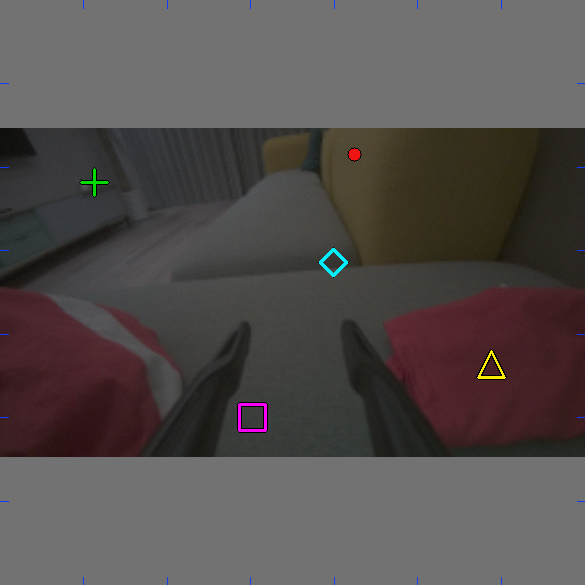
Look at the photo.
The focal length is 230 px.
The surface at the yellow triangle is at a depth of 18.3 centimeters.
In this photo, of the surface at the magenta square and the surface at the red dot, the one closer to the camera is the surface at the magenta square.
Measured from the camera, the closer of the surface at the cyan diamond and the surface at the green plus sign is the surface at the cyan diamond.
